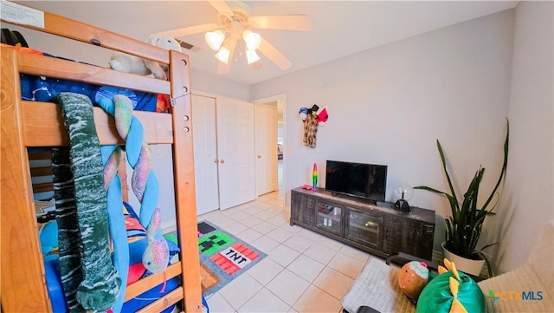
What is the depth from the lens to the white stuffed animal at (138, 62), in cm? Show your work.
Edges: (108, 63), (181, 49)
True size across the view ≈ 31.1 cm
Apparent size = √((181 − 108)² + (63 − 49)²) = 74 px
Focal length ≈ 180 px
Depth = focal length × true size / apparent size = 180 × 31.1 / 74 = 75.6 cm
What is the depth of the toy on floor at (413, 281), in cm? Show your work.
Edges: (413, 260), (414, 302)
True size across the view ≈ 26.5 cm
Apparent size = √((414 − 413)² + (302 − 260)²) = 42 px
Depth = focal length × true size / apparent size = 180 × 26.5 / 42 = 113.6 cm
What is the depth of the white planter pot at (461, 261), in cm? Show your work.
Edges: (441, 246), (484, 266)
True size across the view ≈ 41.6 cm
Apparent size = √((484 − 441)² + (266 − 246)²) = 47 px
Depth = focal length × true size / apparent size = 180 × 41.6 / 47 = 159.3 cm
